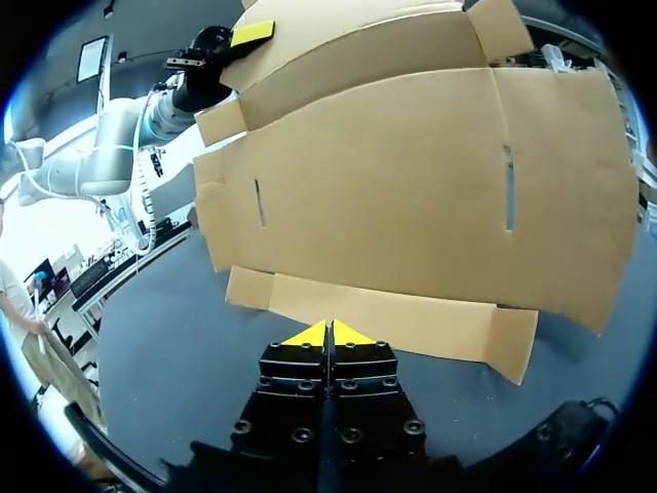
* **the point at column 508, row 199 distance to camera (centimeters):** 8.0
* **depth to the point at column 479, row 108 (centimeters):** 7.2
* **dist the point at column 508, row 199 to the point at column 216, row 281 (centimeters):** 32.5
